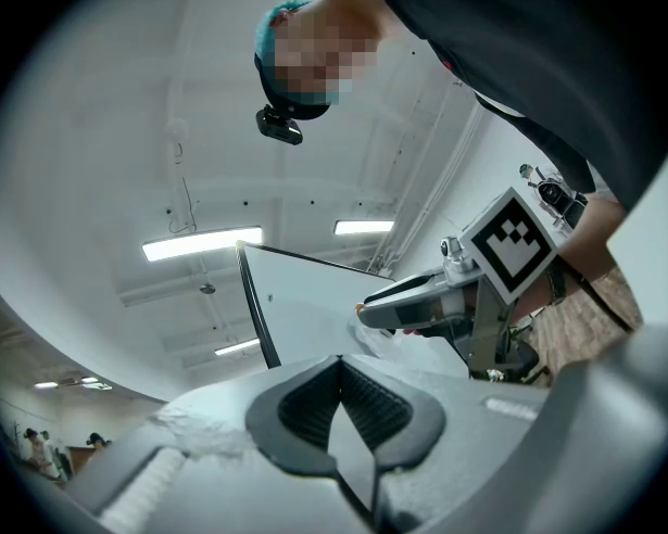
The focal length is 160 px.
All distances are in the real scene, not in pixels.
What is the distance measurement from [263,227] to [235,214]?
0.517 m

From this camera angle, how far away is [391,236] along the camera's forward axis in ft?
12.425

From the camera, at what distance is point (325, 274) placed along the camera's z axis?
630 millimetres

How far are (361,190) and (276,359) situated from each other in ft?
11.031

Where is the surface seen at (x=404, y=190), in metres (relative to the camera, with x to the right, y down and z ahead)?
(1.548, -1.689, 3.263)

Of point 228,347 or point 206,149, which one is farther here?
point 228,347

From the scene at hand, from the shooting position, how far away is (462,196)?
2722mm

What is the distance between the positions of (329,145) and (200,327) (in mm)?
4576

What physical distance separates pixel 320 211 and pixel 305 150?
3.623 ft

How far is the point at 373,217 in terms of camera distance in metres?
3.753

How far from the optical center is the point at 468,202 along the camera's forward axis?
263.9 centimetres

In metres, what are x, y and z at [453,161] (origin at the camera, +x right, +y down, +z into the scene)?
(2.402, -2.148, 2.546)

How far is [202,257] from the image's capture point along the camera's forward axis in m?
2.240

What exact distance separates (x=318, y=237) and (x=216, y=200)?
77.81 inches

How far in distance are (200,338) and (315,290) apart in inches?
185.15

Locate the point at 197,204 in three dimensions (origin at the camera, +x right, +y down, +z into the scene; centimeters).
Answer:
(-185.5, -86.0, 177.1)

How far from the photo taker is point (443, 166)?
306.4 cm

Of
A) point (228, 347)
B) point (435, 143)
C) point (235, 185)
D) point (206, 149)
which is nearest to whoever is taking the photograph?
point (206, 149)

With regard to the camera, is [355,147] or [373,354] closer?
[373,354]

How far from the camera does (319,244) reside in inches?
137.40

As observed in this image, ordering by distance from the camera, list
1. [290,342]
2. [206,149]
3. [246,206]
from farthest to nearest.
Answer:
[246,206]
[206,149]
[290,342]

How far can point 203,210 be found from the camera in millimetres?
1875
